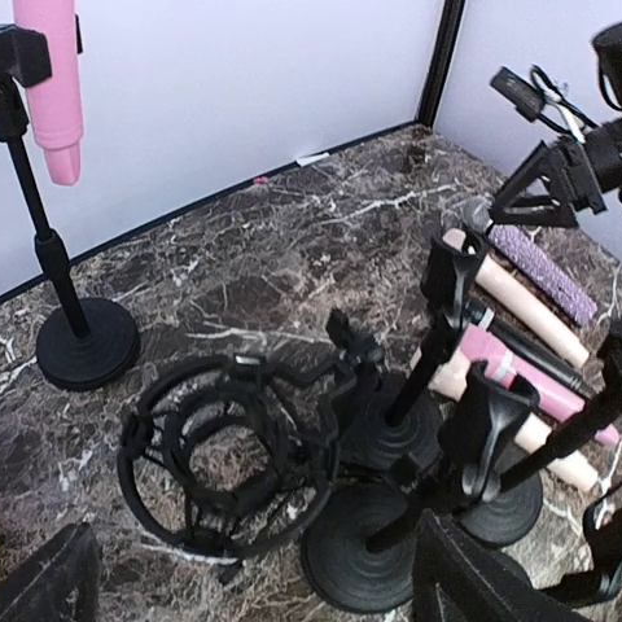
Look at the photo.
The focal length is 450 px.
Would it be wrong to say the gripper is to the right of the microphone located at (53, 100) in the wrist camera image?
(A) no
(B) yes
A
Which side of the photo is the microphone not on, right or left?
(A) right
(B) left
A
